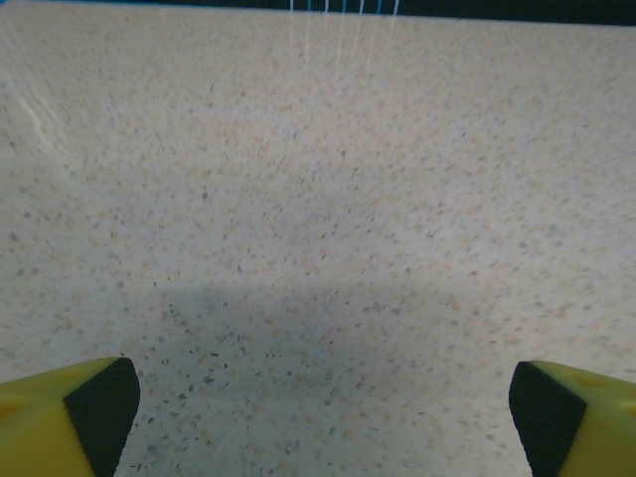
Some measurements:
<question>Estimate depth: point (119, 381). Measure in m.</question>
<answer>Approx. 0.085 metres.</answer>
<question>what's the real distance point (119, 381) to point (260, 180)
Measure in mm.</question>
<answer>Approx. 174 millimetres.</answer>
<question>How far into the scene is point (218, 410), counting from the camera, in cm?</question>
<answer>Approx. 16.4 centimetres.</answer>
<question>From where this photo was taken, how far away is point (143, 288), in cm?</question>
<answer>Approx. 19.6 centimetres.</answer>
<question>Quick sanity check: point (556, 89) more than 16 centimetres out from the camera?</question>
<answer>Yes.</answer>
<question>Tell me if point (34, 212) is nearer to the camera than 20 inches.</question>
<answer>Yes.</answer>
